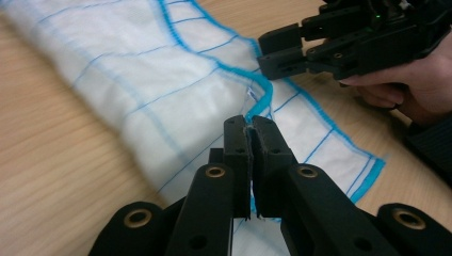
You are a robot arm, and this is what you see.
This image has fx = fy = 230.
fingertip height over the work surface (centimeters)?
4.8cm.
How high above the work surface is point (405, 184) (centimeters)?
0.0cm.
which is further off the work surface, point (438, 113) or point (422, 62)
Point (422, 62).
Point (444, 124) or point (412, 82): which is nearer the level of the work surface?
Point (444, 124).
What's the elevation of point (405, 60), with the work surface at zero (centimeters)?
7.3cm.
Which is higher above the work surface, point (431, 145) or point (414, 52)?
Point (414, 52).
